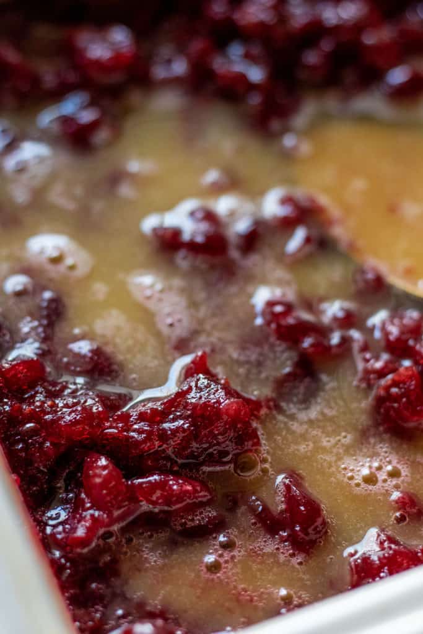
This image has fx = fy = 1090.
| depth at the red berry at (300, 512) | 9 inches |
